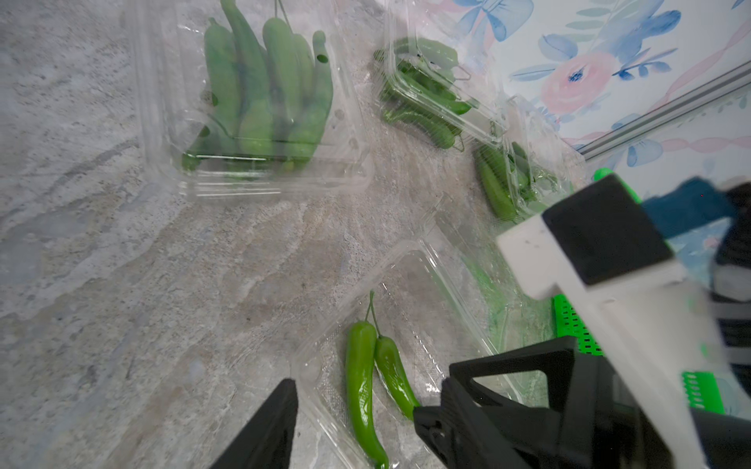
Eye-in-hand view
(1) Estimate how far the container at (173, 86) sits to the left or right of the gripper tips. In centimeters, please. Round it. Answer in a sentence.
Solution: With respect to the gripper tips, the lateral displacement of the container at (173, 86) is 14cm left.
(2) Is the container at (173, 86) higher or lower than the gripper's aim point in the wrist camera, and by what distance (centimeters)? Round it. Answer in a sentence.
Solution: The up/down offset of the container at (173, 86) from the tool axis, in the gripper frame, is 9cm up.
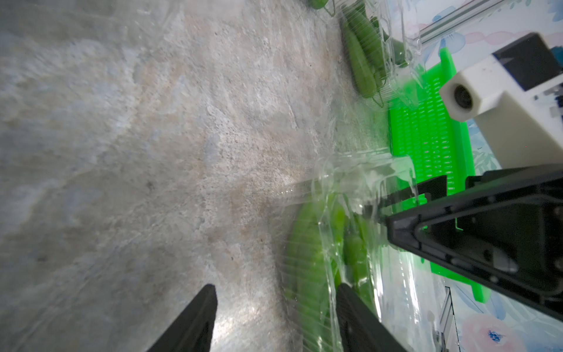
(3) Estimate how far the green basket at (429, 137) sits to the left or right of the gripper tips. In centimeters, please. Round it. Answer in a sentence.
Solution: With respect to the gripper tips, the lateral displacement of the green basket at (429, 137) is 24cm right.
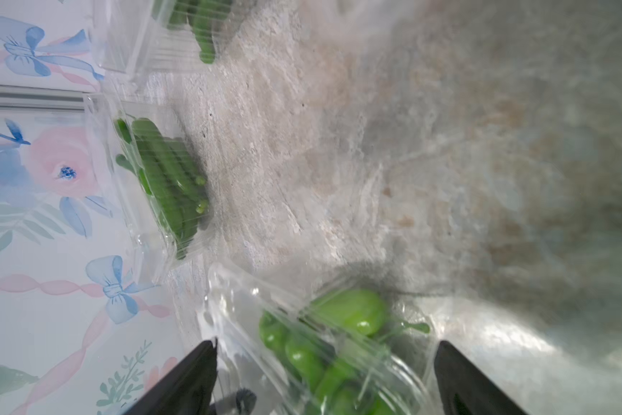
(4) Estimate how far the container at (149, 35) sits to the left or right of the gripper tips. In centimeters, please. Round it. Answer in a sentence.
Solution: With respect to the gripper tips, the lateral displacement of the container at (149, 35) is 11cm left.
